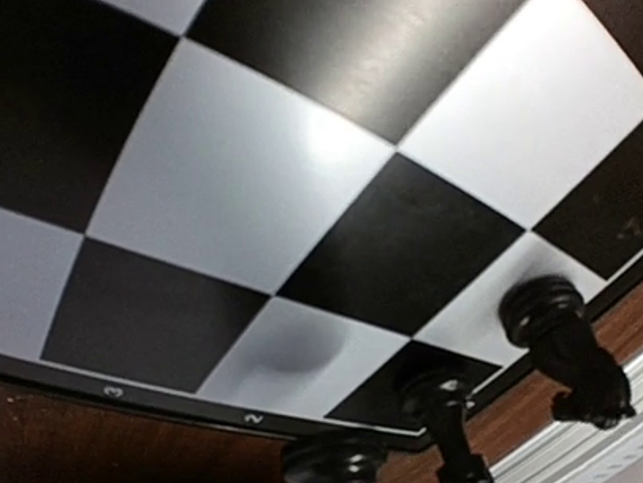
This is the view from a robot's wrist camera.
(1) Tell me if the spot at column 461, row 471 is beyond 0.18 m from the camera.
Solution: nope
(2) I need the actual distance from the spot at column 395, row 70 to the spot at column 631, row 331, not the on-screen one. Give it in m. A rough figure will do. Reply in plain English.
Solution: Taking depth into account, the spot at column 395, row 70 and the spot at column 631, row 331 are 0.14 m apart.
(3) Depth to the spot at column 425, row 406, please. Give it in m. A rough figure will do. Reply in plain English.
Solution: From where the picture was taken, the spot at column 425, row 406 is about 0.11 m away.
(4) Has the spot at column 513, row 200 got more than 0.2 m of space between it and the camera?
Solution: nope
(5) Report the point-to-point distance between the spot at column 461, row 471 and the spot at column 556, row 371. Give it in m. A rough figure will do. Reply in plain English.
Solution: The direct distance between the spot at column 461, row 471 and the spot at column 556, row 371 works out to 0.03 m.
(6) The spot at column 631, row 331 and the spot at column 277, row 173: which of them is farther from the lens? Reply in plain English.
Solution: Of the spot at column 631, row 331 and the spot at column 277, row 173, the camera is farther from the spot at column 631, row 331.
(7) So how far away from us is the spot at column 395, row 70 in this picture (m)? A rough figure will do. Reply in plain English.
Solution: The distance from the camera to the spot at column 395, row 70 is 0.06 m.
